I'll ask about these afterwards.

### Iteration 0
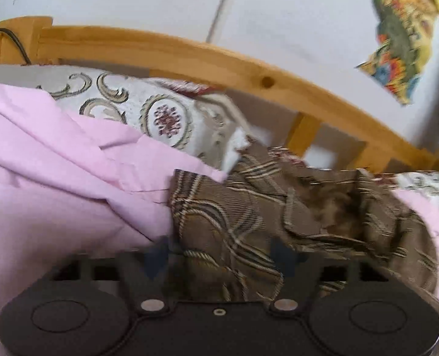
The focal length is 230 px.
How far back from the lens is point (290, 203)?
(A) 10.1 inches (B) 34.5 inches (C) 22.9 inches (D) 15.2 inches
(A) 10.1 inches
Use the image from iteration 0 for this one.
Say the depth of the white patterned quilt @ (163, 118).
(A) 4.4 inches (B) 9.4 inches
(B) 9.4 inches
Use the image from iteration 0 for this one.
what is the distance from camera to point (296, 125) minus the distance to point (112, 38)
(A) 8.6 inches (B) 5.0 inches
(B) 5.0 inches

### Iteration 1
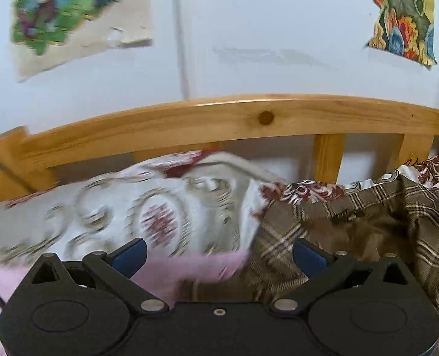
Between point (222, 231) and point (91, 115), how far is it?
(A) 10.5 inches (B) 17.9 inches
(A) 10.5 inches
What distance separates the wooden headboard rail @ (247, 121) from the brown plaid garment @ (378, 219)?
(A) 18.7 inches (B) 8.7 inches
(B) 8.7 inches
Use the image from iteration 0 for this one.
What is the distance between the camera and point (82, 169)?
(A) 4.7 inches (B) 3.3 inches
(A) 4.7 inches

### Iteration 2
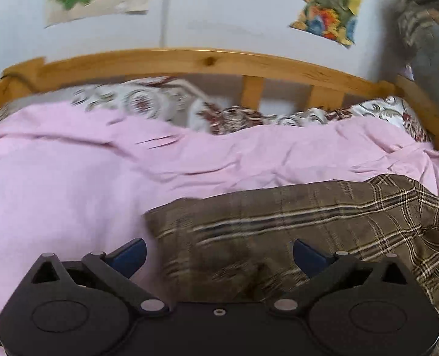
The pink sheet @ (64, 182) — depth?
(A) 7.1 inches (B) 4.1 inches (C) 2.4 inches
(A) 7.1 inches
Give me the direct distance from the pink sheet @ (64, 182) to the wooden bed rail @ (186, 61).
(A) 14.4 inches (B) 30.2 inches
(A) 14.4 inches
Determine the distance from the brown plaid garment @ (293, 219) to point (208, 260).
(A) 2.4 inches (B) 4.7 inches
(B) 4.7 inches

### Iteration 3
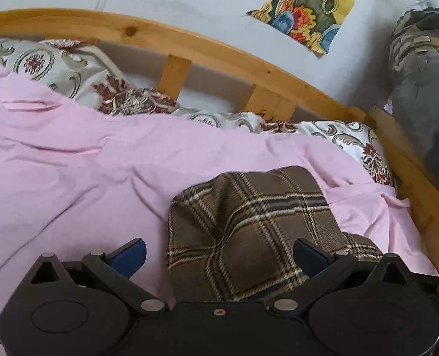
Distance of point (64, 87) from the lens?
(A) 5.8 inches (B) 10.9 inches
(B) 10.9 inches
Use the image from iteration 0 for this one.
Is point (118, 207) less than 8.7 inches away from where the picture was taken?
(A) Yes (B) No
(A) Yes
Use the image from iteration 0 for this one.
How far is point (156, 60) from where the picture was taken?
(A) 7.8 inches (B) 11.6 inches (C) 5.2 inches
(B) 11.6 inches
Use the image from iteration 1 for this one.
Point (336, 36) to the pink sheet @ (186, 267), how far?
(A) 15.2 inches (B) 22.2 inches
(A) 15.2 inches
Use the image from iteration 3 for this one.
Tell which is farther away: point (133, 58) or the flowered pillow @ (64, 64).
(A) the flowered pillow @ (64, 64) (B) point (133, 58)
(B) point (133, 58)
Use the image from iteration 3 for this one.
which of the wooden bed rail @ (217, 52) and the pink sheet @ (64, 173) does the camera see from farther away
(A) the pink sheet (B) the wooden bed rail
(B) the wooden bed rail
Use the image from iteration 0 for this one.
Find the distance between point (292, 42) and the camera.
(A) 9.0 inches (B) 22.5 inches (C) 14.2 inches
(C) 14.2 inches
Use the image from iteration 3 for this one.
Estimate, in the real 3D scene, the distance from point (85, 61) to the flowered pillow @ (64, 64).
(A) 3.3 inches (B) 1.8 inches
(B) 1.8 inches
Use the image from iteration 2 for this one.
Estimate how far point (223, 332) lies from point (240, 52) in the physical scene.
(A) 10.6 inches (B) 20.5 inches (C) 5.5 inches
(B) 20.5 inches
